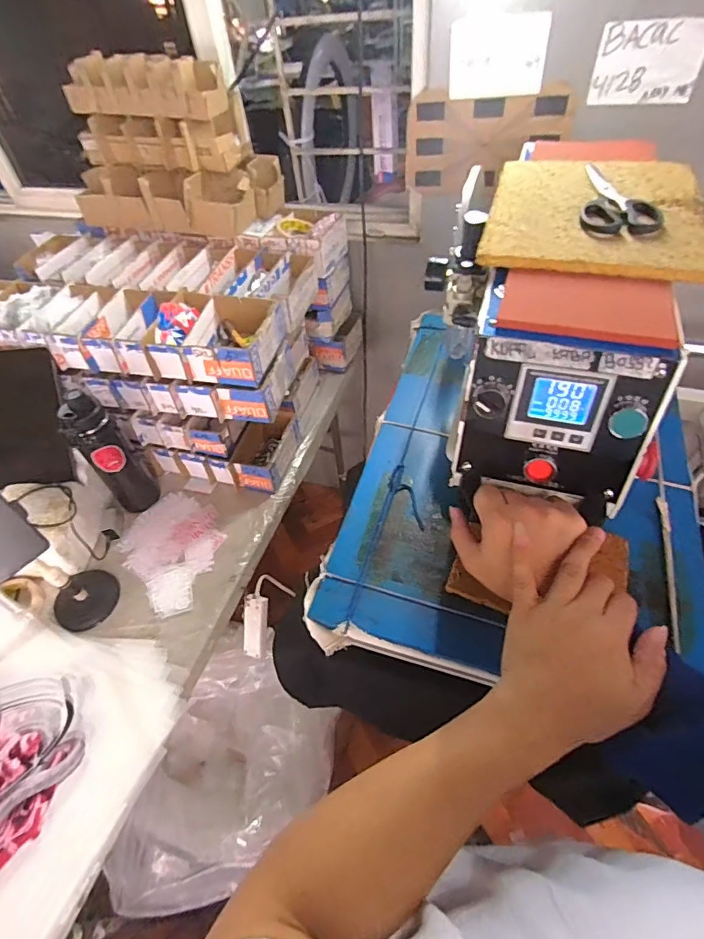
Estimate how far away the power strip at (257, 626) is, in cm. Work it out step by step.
Edge pixels: (255, 593), (255, 658)
Physical size across the line of sight ~ 12.6 cm
Size in the image = 658 - 593 = 65 px
Focal length ~ 460 px
Depth = focal length * physical size / size in the image = 460 * 12.6 / 65 = 89.2 cm
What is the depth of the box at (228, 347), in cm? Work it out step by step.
Edge pixels: (184, 342), (282, 342)
Physical size across the line of sight ~ 17.2 cm
Size in the image = 282 - 184 = 98 px
Depth = focal length * physical size / size in the image = 460 * 17.2 / 98 = 80.7 cm
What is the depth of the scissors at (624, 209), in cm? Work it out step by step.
Edge pixels: (585, 173), (663, 226)
Physical size across the line of sight ~ 9.8 cm
Size in the image = sqrt((663 - 585)**2 + (226 - 173)**2) = 94 px
Depth = focal length * physical size / size in the image = 460 * 9.8 / 94 = 48.0 cm
